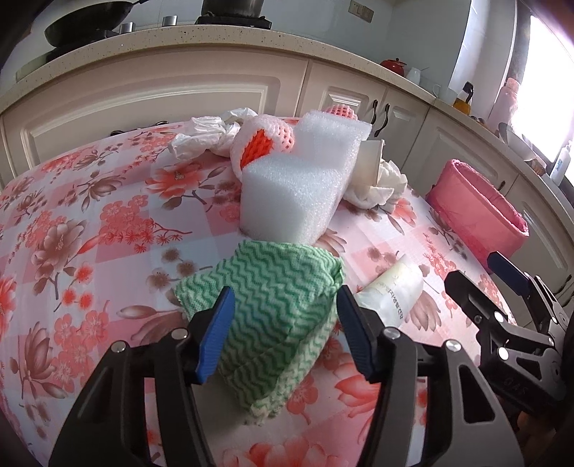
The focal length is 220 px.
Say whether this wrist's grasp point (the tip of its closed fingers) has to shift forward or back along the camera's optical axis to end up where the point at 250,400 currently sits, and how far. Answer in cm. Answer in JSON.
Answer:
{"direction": "back", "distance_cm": 3.4}

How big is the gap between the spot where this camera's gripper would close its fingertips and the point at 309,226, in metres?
0.052

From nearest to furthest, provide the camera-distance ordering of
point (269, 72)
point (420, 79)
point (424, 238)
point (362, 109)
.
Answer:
point (424, 238)
point (269, 72)
point (362, 109)
point (420, 79)

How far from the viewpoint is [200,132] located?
0.700 feet

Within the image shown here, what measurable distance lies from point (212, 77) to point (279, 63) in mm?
145

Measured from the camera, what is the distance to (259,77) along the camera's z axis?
1.237ft

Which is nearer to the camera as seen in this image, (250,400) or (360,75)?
(250,400)

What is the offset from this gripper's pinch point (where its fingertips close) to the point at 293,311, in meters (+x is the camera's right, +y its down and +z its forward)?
(0.004, 0.003, -0.022)

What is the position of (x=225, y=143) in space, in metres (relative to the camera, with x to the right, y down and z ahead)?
(-0.074, -0.114, 0.250)

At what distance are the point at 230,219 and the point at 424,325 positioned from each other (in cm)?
20.9

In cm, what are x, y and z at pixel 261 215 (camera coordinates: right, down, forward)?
(-1.8, -1.6, 16.3)

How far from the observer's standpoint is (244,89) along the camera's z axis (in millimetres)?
387

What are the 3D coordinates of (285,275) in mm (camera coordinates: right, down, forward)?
(0, 23, 132)

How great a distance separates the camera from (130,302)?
12.8 centimetres

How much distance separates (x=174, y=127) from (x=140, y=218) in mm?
245

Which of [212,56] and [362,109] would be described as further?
[362,109]

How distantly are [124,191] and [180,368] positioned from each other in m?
0.229

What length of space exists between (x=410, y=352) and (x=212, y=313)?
82 mm

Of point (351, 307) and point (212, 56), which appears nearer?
point (351, 307)

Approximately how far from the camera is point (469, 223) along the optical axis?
0.908 ft

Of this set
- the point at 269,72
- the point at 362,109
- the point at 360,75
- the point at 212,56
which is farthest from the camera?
the point at 362,109

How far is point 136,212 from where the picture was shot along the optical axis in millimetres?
185

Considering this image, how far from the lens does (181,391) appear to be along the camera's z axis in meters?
0.048

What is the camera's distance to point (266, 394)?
91 mm

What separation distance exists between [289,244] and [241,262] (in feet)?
0.121

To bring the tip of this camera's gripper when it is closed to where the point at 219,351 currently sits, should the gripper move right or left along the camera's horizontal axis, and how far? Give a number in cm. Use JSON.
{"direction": "left", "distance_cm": 2.9}

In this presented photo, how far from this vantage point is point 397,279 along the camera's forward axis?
0.518ft
